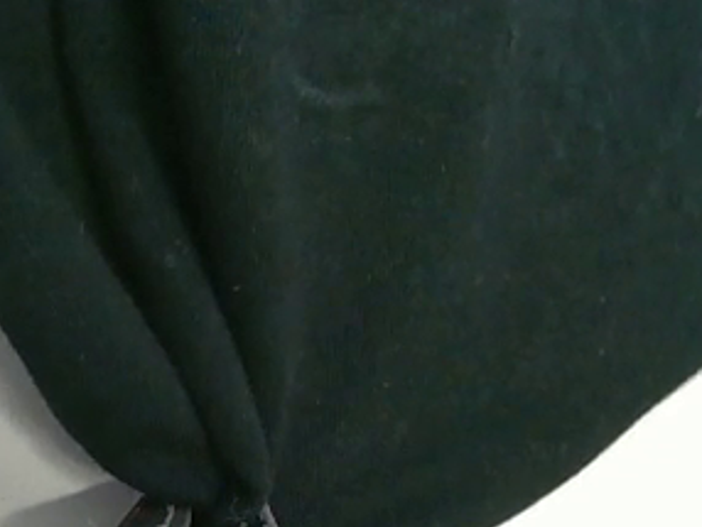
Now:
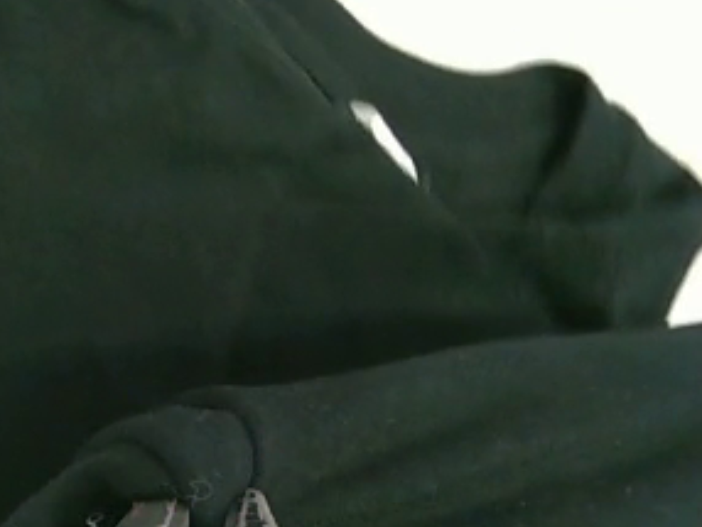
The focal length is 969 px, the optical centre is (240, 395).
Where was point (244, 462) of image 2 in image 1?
moved
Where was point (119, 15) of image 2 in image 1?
out of view
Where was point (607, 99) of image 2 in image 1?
out of view
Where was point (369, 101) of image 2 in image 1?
out of view
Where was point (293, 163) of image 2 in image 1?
out of view
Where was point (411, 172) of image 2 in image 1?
out of view
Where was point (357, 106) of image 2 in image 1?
out of view
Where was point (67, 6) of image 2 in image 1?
out of view
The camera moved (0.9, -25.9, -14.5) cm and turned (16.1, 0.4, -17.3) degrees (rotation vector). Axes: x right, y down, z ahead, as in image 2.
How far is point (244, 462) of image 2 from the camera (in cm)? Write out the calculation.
Same point in image 1: it moved, so can't triangulate
Estimated depth: about 14.4 cm
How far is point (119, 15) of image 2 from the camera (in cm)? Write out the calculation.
Same point in image 1: out of view, so can't triangulate
Estimated depth: about 20.5 cm
